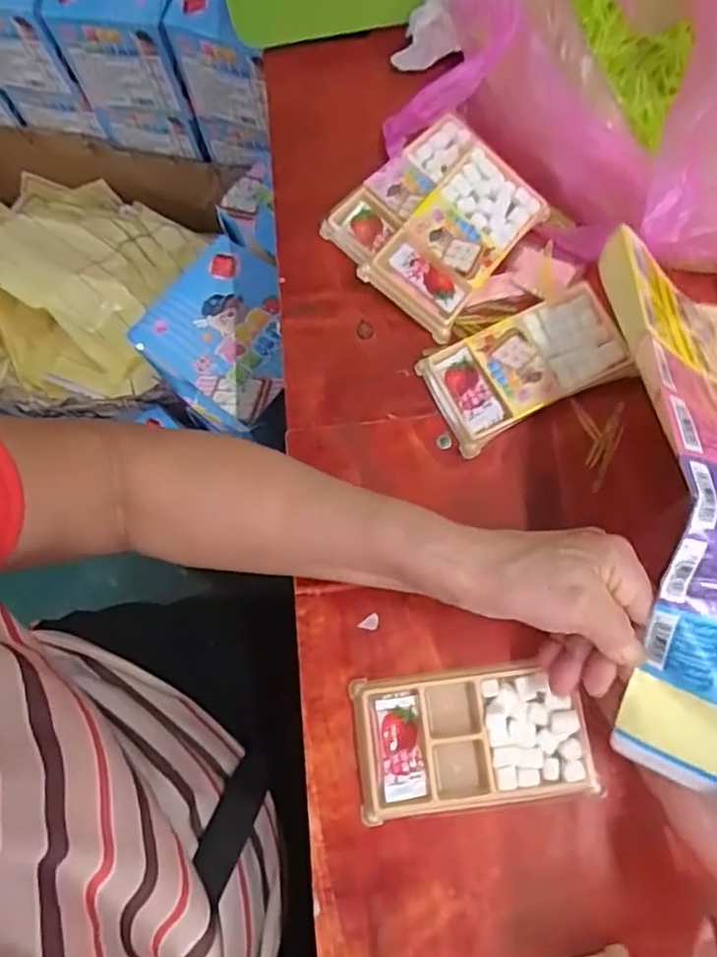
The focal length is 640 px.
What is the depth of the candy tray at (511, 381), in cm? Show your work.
Endpoints: (439, 411), (612, 320)
Real size ≈ 13.6 cm
Size in pixels = √((612 - 439)² + (411 - 320)²) = 195 px
Distance = focal length · real size / size in pixels = 640 · 13.6 / 195 = 44.6 cm
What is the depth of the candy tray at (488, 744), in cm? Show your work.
Endpoints: (357, 754), (586, 728)
Real size ≈ 13.6 cm
Size in pixels = √((586 - 357)² + (754 - 728)²) = 230 px
Distance = focal length · real size / size in pixels = 640 · 13.6 / 230 = 37.8 cm
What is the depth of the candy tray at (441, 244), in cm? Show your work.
Endpoints: (519, 176), (399, 308)
Real size ≈ 12.8 cm
Size in pixels = √((519 - 399)² + (308 - 176)²) = 178 px
Distance = focal length · real size / size in pixels = 640 · 12.8 / 178 = 46.0 cm
